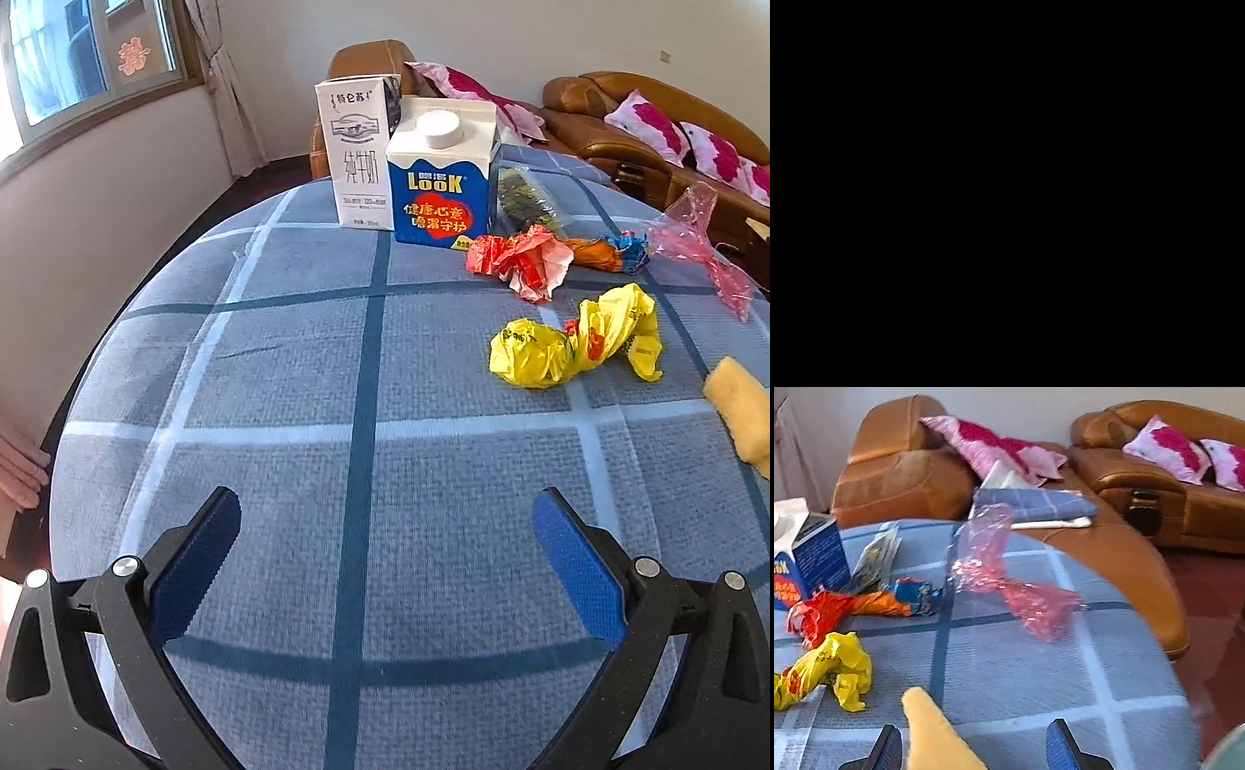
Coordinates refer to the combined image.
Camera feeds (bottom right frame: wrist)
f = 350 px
[request] Point (875, 639) is further than point (797, 690) by how much, in inches? Roughly is fine. Tell me briefly.
[reply] Around 3 in deeper.
[request] For this image, determine the depth of point (895, 704). Use inches. Roughly is fine. Answer in a sentence.
[reply] The depth is 8 in.
[request] How much distance separates the camera from point (834, 401), in inches? Roughly is fine. Answer in a sentence.
[reply] That's 82 in.
